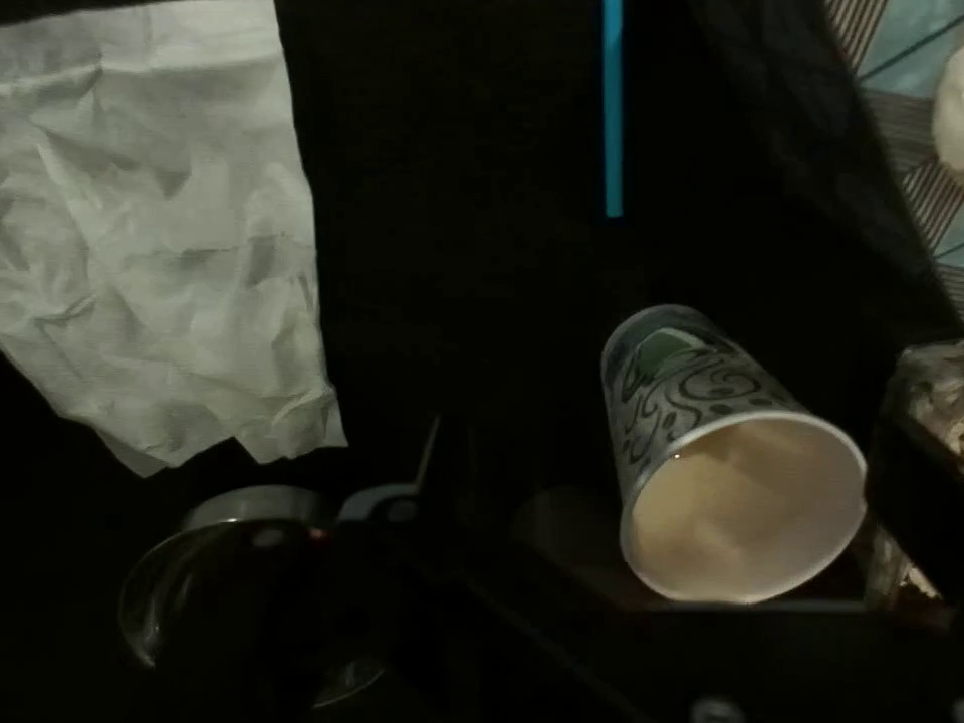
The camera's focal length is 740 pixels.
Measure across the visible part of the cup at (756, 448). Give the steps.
Real span ≈ 7.9 cm
Endpoints: (616, 464), (848, 438)
Apparent span = √((848 - 616)² + (464 - 438)²) = 233 px
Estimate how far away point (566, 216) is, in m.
0.314
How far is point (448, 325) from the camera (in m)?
0.334
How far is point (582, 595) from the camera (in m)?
0.090
